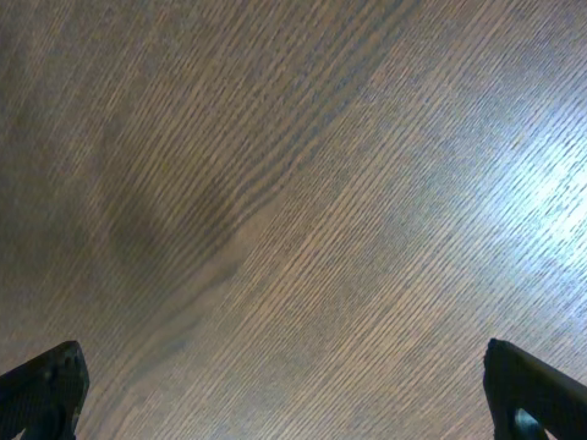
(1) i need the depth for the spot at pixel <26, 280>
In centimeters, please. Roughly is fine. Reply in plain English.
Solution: About 21 centimetres.
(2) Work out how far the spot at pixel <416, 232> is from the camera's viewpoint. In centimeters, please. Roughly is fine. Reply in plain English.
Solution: 20 centimetres from the camera.
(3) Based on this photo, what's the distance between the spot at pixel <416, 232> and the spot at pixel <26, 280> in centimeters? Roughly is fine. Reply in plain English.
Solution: I get 21 centimetres.
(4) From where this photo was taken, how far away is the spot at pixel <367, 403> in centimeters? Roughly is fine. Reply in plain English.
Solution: The camera is 22 centimetres from the spot at pixel <367, 403>.
